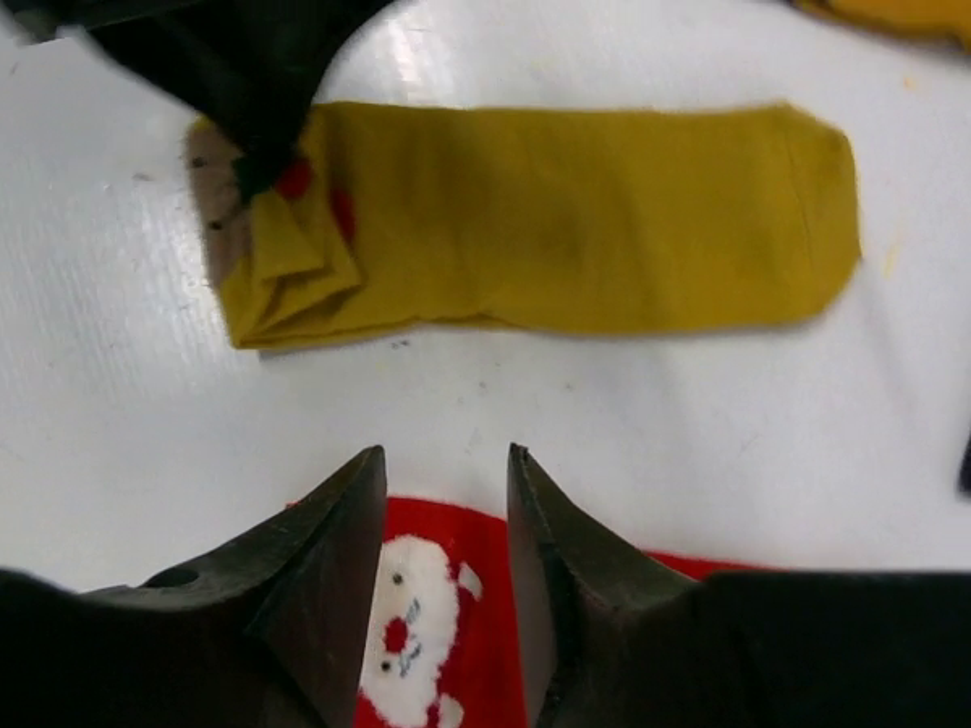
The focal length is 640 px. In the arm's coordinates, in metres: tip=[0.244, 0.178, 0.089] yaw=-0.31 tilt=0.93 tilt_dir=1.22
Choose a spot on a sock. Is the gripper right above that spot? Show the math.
Sock: at (440, 683)
Spot straight below the gripper: (440, 447)
Error right in the image ≈ 0.001 m
Error up in the image ≈ -0.081 m
Image right, in the arm's axes = (cos(yaw), sin(yaw)) = (cos(-0.31), sin(-0.31)) = (0.952, -0.305)
Image up, in the arm's axes = (-sin(yaw), cos(yaw)) = (0.305, 0.952)
Move = error right × image right + error up × image up = 0.001 × (0.952, -0.305) + (-0.081) × (0.305, 0.952) = (-0.024, -0.077) m
New position = tip + move = (0.244, 0.178) + (-0.024, -0.077) = (0.220, 0.101) m
Length of the move = √((-0.024)² + (-0.077)²) = 0.081 m
Lined up (within 0.02 m)? 0.081 ≥ 0.02, so no
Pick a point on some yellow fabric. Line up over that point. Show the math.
Yellow fabric: at (641, 222)
Spot straight below the gripper: (440, 447)
Error right in the image ≈ 0.073 m
Error up in the image ≈ 0.081 m
Image right, in the arm's axes = (cos(yaw), sin(yaw)) = (cos(-0.31), sin(-0.31)) = (0.952, -0.305)
Image up, in the arm's axes = (-sin(yaw), cos(yaw)) = (0.305, 0.952)
Move = error right × image right + error up × image up = 0.073 × (0.952, -0.305) + 0.081 × (0.305, 0.952) = (0.094, 0.055) m
New position = tip + move = (0.244, 0.178) + (0.094, 0.055) = (0.338, 0.233) m
Length of the move = √(0.094² + 0.055²) = 0.109 m
Lined up to begin with (within 0.02 m)? 0.109 ≥ 0.02, so no
